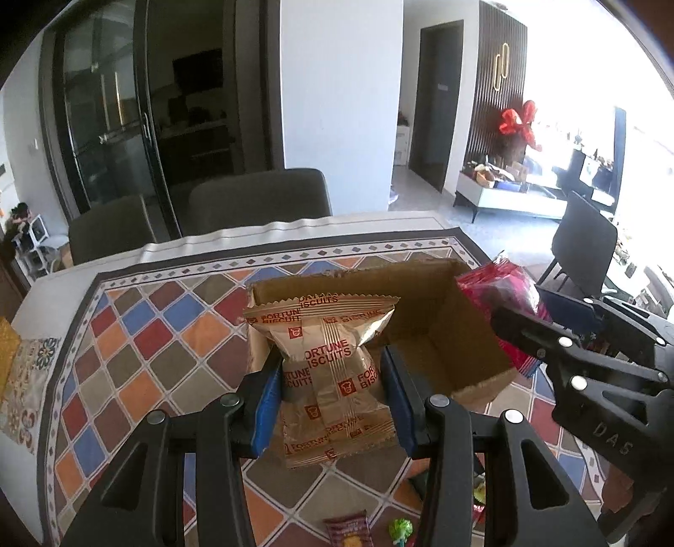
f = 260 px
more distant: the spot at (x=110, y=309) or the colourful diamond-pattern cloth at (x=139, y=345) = the spot at (x=110, y=309)
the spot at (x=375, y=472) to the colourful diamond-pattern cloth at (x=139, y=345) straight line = 402 mm
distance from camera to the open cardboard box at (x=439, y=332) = 327 mm
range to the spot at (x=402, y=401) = 84 mm
